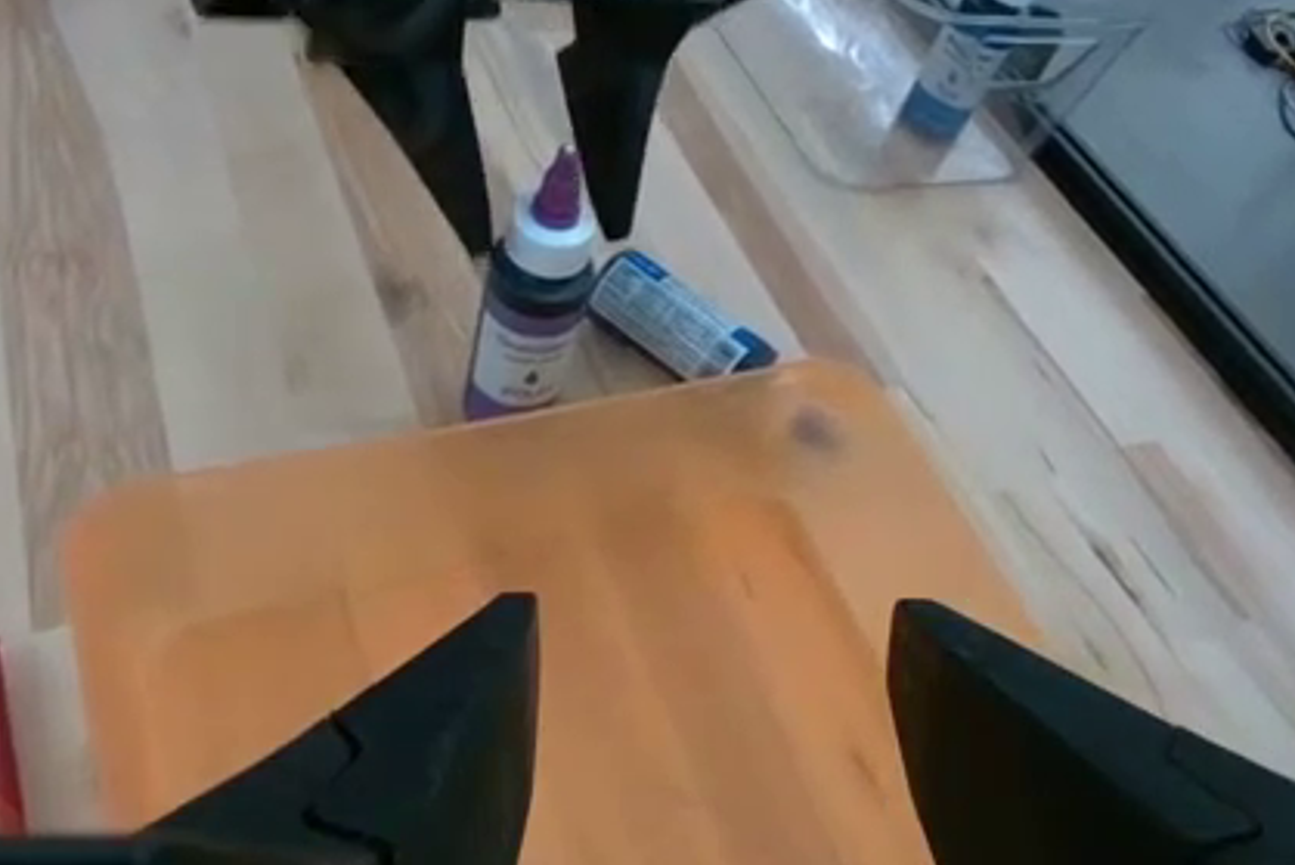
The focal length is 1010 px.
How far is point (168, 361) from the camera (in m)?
0.365
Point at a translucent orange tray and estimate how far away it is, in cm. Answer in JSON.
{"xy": [723, 513], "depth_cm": 38.2}
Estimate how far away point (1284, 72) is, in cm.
302.2
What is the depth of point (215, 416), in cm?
35.7
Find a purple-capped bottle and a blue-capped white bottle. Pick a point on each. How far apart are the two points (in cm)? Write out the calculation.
Purple-capped bottle: pixel (543, 255), depth: about 31.4 cm
Blue-capped white bottle: pixel (971, 48), depth: about 51.6 cm
Offset across the image: about 25.5 cm
Depth offset = 51.6 - 31.4 = 20.2 cm
Distance = sqrt(offset across the image^2 + depth offset^2) = sqrt(25.5^2 + 20.2^2) = 32.5 cm
